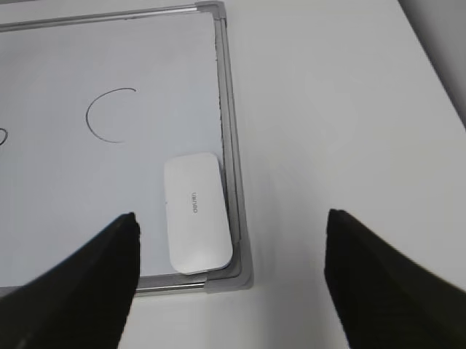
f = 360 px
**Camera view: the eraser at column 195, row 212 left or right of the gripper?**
left

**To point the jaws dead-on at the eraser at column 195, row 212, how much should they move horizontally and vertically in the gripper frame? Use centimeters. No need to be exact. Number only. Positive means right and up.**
-3, -11

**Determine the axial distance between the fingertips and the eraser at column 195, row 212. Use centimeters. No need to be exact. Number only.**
19

